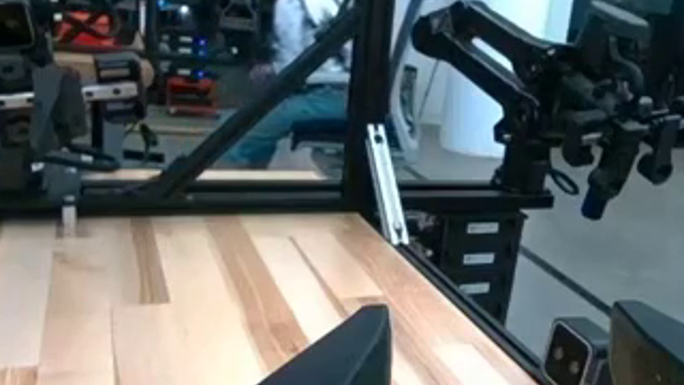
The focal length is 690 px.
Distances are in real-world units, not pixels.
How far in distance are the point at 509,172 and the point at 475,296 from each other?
181 mm

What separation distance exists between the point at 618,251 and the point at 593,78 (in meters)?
3.221

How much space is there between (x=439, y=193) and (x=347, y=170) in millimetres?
137

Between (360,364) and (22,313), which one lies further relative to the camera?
(22,313)

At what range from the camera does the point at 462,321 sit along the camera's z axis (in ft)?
1.905

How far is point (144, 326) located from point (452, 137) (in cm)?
502.7

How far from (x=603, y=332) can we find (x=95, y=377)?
1.106 ft

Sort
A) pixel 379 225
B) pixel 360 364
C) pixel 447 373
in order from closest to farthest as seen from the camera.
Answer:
pixel 360 364 < pixel 447 373 < pixel 379 225

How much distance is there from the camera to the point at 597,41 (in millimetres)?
826

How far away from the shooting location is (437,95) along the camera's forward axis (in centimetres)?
570.3

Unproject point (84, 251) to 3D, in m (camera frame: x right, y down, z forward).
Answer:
(-0.233, 0.055, 0.672)

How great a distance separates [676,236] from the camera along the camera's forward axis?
13.496ft

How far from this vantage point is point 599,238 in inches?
155.93

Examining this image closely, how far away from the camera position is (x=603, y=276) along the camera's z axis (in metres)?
3.356

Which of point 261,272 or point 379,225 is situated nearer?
point 261,272

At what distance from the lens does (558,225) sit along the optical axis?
4.135 meters

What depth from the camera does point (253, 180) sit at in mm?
882

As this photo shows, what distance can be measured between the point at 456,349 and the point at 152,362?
22.1cm

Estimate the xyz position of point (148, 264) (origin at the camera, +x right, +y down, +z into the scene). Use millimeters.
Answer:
(-171, 65, 650)

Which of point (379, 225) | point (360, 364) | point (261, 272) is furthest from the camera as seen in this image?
point (379, 225)

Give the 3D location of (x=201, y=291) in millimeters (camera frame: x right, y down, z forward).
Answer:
(-115, 84, 602)

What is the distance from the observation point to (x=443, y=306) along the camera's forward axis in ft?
1.993
